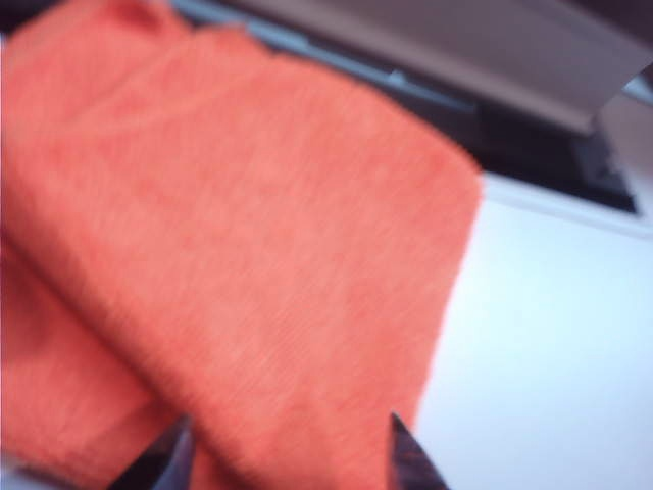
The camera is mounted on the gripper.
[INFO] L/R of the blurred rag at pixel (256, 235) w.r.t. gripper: Left
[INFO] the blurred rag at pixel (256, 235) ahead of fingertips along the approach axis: 7.1 cm
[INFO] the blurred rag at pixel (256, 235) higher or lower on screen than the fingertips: Higher
